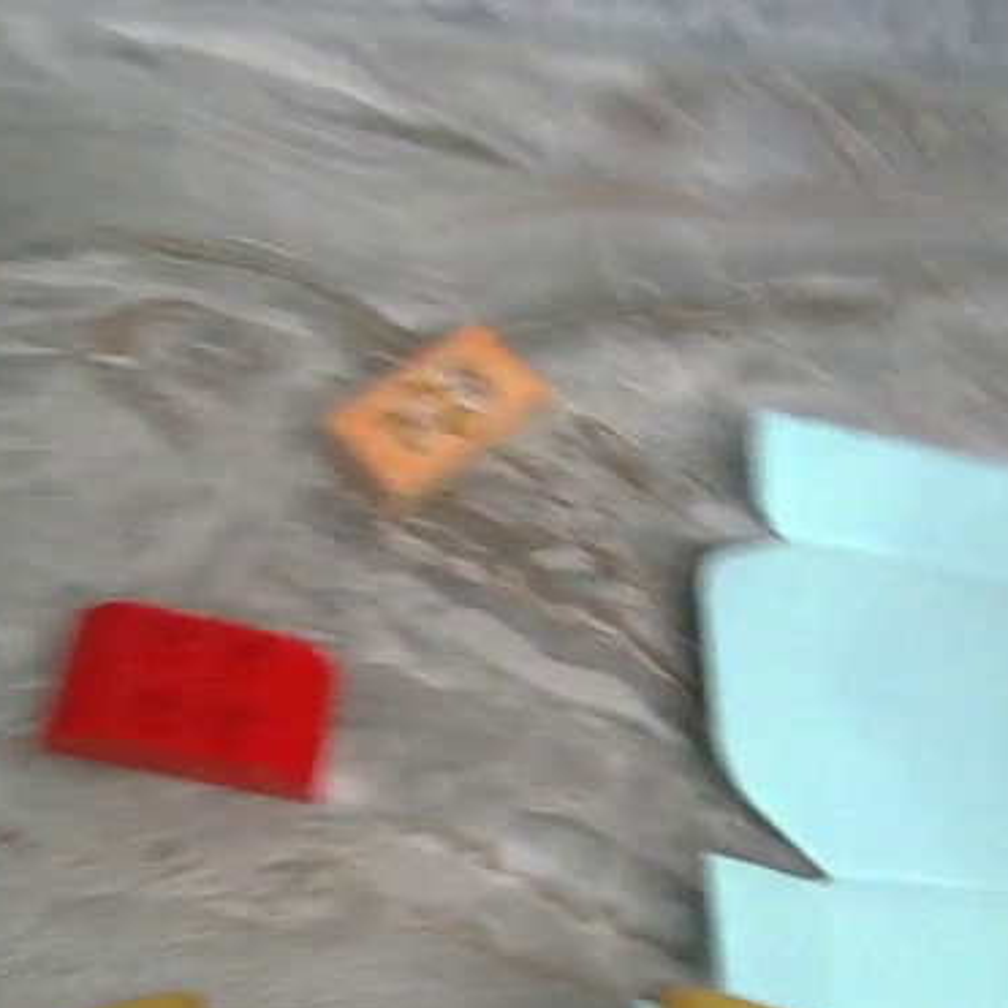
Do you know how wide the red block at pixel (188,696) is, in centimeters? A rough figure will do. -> I'd estimate 4 centimeters.
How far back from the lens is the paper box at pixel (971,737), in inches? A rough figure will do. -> The camera is 12 inches from the paper box at pixel (971,737).
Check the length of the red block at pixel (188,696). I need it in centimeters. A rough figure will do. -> That's around 6 centimeters.
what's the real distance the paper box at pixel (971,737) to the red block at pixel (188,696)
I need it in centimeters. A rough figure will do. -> Estimated: 22 centimeters.
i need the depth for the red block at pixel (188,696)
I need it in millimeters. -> Maybe 227 millimeters.
